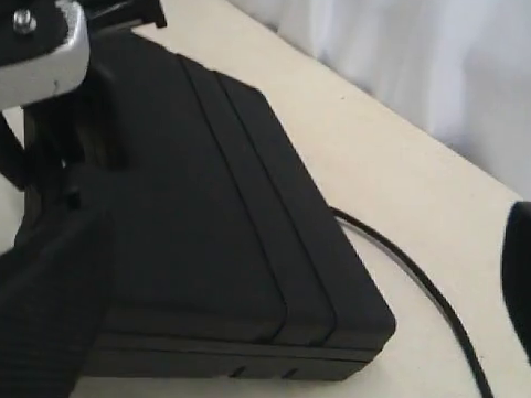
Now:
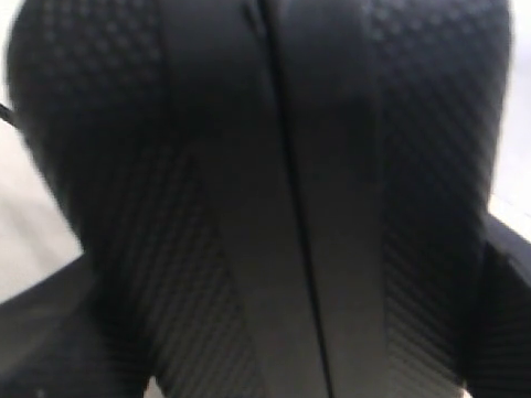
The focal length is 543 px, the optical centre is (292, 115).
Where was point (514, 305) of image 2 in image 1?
on the gripper
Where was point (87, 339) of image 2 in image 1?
on the gripper
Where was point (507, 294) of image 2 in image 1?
on the gripper
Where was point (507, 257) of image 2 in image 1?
on the gripper
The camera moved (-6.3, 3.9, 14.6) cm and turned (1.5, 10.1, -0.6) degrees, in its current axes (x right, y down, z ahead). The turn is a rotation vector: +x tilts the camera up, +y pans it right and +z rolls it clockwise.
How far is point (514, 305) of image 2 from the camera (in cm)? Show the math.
In image 1: it moves with the camera, so can't triangulate
Depth by eye ~ 8.2 cm
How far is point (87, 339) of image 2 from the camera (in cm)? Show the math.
In image 1: it moves with the camera, so can't triangulate
Depth by eye ~ 7.1 cm
